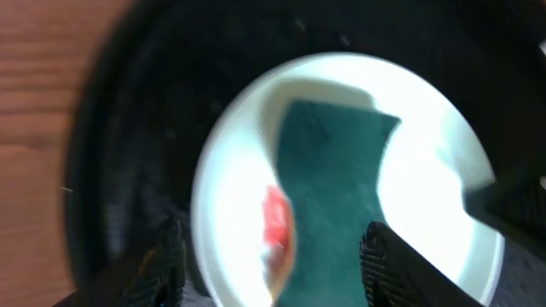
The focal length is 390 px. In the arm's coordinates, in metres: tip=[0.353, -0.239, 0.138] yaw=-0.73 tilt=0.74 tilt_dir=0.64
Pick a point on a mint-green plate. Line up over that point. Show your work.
Mint-green plate: pixel (430, 157)
Going straight down, the gripper lands at: (230, 220)
Offset right in the image ≈ 0.132 m
Offset up in the image ≈ 0.040 m
Image right, in the arm's axes = (cos(yaw), sin(yaw)) = (cos(-0.73), sin(-0.73)) = (0.745, -0.667)
Image up, in the arm's axes = (-sin(yaw), cos(yaw)) = (0.667, 0.745)
Move = offset right · image right + offset up · image up = 0.132 · (0.745, -0.667) + 0.040 · (0.667, 0.745) = (0.125, -0.058) m
Goal = tip + move = (0.353, -0.239) + (0.125, -0.058) = (0.478, -0.297) m
Distance to move = √(0.125² + (-0.058)²) = 0.138 m
Lined up to begin with (within 0.02 m)? 0.138 ≥ 0.02, so no
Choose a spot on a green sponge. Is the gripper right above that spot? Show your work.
Green sponge: pixel (332, 185)
Going straight down, the gripper lands at: (230, 220)
Offset right in the image ≈ 0.058 m
Offset up in the image ≈ 0.020 m
Image right, in the arm's axes = (cos(yaw), sin(yaw)) = (cos(-0.73), sin(-0.73)) = (0.745, -0.667)
Image up, in the arm's axes = (-sin(yaw), cos(yaw)) = (0.667, 0.745)
Move = offset right · image right + offset up · image up = 0.058 · (0.745, -0.667) + 0.020 · (0.667, 0.745) = (0.057, -0.024) m
Goal = tip + move = (0.353, -0.239) + (0.057, -0.024) = (0.410, -0.263) m
Distance to move = √(0.057² + (-0.024)²) = 0.062 m
Lined up (within 0.02 m)? 0.062 ≥ 0.02, so no
